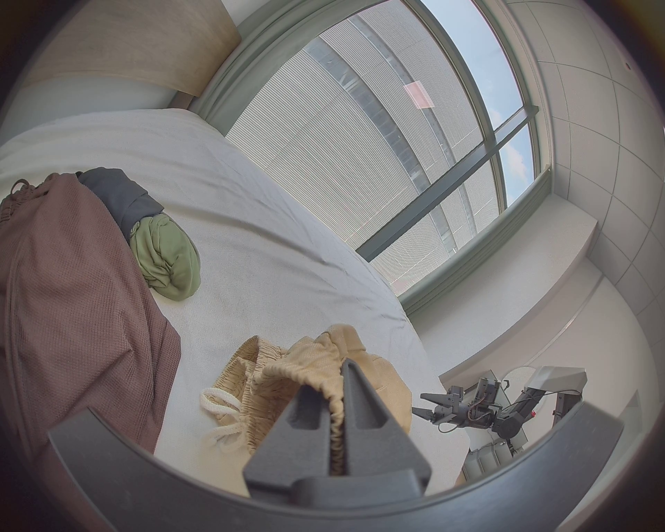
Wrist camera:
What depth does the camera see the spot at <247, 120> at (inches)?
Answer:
From where the picture was taken, the spot at <247, 120> is about 32.1 in away.
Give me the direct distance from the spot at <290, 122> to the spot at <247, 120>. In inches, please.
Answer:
The segment joining the spot at <290, 122> and the spot at <247, 120> has a length of 10.2 in.
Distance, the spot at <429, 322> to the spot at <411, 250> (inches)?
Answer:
The spot at <429, 322> and the spot at <411, 250> are 37.6 in apart.
